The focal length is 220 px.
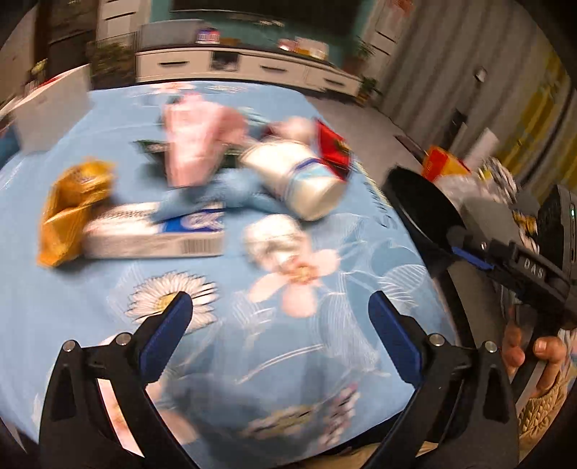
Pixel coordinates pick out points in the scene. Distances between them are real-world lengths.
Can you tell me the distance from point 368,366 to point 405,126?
264.0 centimetres

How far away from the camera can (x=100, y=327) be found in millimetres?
125

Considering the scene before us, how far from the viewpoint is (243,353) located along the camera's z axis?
151 mm

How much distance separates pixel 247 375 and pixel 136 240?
142 millimetres

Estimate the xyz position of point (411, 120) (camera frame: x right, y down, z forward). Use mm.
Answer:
(1455, -1226, 1899)

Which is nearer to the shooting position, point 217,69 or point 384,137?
point 217,69

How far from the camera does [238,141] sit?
0.788ft

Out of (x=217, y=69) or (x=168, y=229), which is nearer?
(x=168, y=229)

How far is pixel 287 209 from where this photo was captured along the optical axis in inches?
9.48

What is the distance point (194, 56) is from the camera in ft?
4.028

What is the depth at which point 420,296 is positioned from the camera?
22.1 centimetres

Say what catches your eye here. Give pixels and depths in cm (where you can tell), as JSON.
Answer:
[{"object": "red packet", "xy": [333, 144], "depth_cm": 27.7}, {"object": "white box", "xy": [54, 111]}, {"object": "gold wrapper", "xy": [72, 209]}, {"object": "blue flowered cloth", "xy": [72, 310]}, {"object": "pink bag", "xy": [194, 141], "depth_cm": 15.6}, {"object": "crumpled white tissue", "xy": [273, 237], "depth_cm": 21.5}]

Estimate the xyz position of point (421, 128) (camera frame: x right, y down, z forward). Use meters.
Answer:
(1.502, -1.095, 1.807)

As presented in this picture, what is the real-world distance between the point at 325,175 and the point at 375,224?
118 millimetres

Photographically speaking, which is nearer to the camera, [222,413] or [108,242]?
[222,413]

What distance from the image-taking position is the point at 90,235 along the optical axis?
0.485 feet

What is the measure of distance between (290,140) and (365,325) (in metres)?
0.229

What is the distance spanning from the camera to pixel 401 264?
0.798 ft
